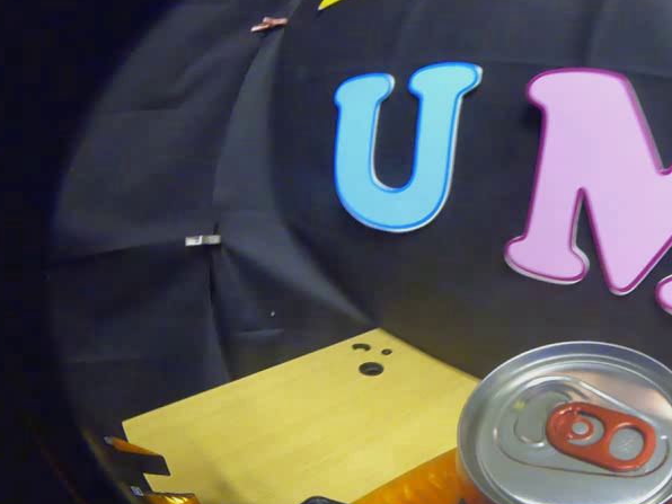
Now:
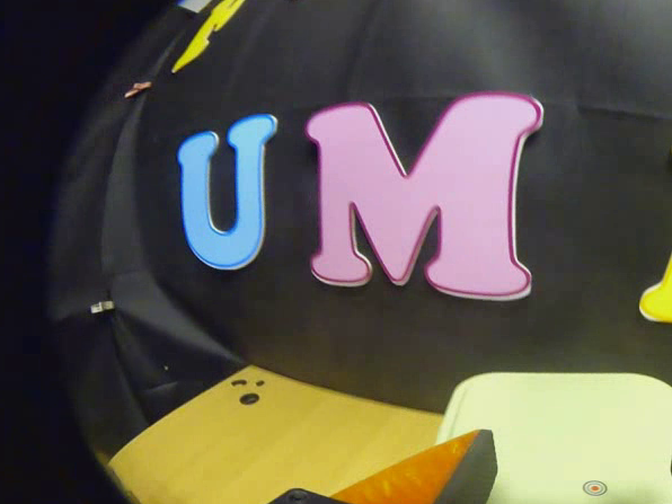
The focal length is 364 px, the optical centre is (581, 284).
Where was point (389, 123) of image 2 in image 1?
[646, 104]
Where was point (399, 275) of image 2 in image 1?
[624, 285]
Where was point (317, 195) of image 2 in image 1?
[534, 170]
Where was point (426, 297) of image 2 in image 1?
[646, 312]
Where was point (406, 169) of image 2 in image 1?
[663, 164]
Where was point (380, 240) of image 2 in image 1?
[610, 240]
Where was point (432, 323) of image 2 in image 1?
[639, 337]
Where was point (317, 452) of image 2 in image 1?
[446, 445]
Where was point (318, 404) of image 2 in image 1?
[456, 387]
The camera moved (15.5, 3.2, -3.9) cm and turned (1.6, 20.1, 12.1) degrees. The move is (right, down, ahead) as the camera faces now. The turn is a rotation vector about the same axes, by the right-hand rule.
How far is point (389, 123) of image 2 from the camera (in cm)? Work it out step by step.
In image 1: (646, 104)
Lens distortion: too large to triangulate
Depth by eye: about 38.2 cm
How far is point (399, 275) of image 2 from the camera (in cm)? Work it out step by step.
In image 1: (624, 285)
Lens distortion: too large to triangulate
Depth by eye: about 46.8 cm
